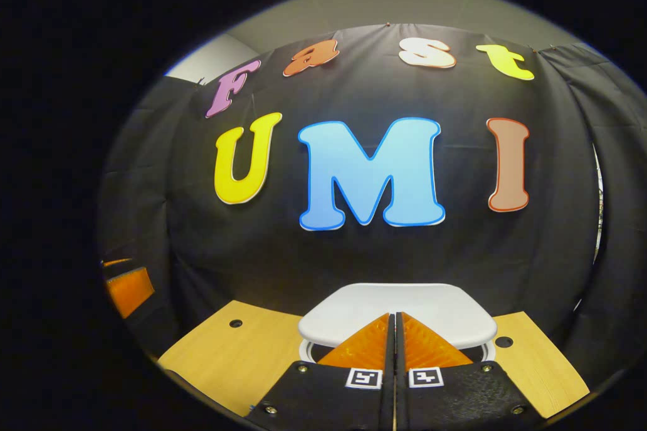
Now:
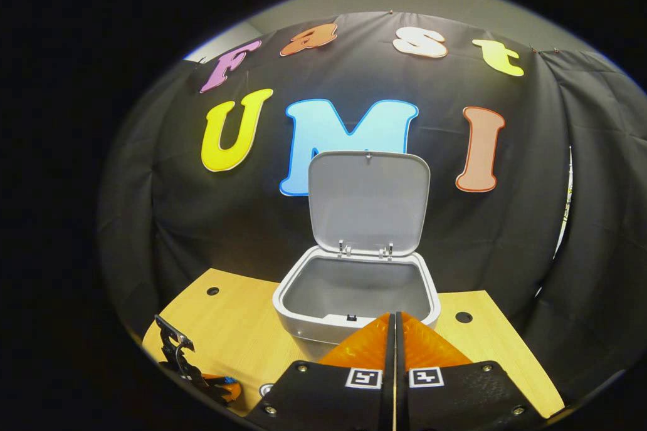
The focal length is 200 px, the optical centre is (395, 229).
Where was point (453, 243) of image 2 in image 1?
[490, 267]
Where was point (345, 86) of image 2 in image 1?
[358, 106]
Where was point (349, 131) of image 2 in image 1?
[369, 155]
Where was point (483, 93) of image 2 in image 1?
[501, 101]
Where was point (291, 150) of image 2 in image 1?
[309, 180]
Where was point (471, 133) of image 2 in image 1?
[498, 147]
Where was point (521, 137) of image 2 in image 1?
[547, 145]
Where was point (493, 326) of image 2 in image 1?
[534, 346]
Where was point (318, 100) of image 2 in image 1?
[331, 123]
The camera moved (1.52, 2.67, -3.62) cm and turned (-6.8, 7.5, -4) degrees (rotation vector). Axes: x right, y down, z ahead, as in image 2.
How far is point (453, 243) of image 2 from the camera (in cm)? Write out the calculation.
Match in image 1: (490, 267)
Lens distortion: too large to triangulate
Estimated depth ≈ 57.8 cm
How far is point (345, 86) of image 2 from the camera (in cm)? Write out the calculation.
Match in image 1: (358, 106)
Lens distortion: too large to triangulate
Estimated depth ≈ 38.1 cm
